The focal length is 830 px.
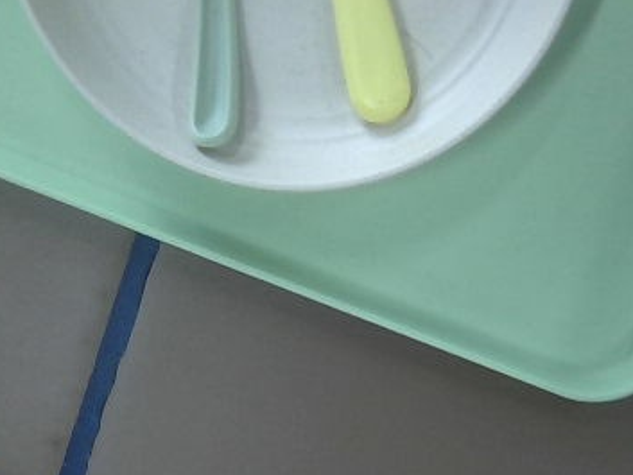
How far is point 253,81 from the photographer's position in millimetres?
313

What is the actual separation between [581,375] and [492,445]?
44 mm

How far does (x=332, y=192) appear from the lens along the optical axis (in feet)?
1.03

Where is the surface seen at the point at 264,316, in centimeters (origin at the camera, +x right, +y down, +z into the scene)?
(-2.0, 3.0, 32.1)

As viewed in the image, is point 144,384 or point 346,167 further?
point 144,384

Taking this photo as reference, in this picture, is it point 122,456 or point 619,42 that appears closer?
point 619,42

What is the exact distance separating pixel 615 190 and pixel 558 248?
3.0 cm

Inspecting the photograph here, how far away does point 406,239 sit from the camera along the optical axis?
1.031 ft

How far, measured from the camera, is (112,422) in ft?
1.08

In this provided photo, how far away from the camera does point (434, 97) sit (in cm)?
30.3

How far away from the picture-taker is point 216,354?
323 mm

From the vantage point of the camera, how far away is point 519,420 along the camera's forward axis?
1.029ft

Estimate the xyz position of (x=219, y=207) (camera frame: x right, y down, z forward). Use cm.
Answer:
(-3.6, -1.1, 32.1)

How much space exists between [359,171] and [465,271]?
5.8cm

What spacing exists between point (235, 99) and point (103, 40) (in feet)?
0.17

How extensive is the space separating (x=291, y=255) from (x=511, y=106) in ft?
0.33

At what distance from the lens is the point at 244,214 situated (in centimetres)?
32.0

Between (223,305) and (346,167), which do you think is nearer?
(346,167)

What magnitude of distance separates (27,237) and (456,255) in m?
0.16

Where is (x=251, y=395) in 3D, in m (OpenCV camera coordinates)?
(-0.025, 0.061, 0.323)

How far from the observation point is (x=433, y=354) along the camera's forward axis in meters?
0.32
